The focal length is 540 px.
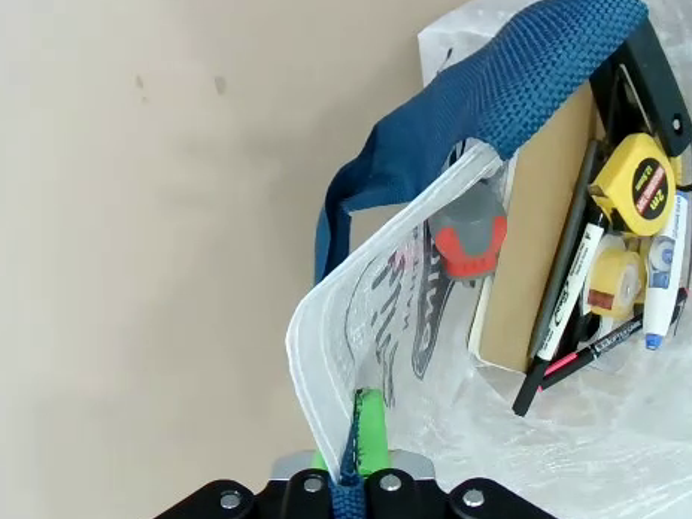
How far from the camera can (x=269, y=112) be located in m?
0.348

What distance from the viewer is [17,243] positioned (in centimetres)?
34.9

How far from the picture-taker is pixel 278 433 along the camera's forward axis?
388mm

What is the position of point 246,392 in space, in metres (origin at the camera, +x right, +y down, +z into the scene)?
(-0.072, 0.097, 0.380)

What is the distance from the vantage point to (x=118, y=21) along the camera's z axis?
1.079 feet

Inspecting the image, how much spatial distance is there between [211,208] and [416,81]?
0.536 ft

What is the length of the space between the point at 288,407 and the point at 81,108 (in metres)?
0.262

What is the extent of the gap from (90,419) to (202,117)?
24.4cm

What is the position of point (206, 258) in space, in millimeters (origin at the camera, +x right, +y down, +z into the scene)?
(-95, -1, 362)

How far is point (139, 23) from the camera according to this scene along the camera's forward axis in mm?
330

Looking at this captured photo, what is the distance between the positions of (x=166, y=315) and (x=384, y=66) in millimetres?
228

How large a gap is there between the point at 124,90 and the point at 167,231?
103 millimetres

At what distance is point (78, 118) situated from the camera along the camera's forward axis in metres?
0.338

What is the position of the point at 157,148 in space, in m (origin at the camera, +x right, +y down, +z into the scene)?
(-0.128, -0.075, 0.347)

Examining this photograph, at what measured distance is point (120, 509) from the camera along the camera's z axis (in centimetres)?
39.2

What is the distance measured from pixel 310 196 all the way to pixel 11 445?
325 mm

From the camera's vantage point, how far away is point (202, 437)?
1.260ft

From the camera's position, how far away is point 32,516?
38.9cm
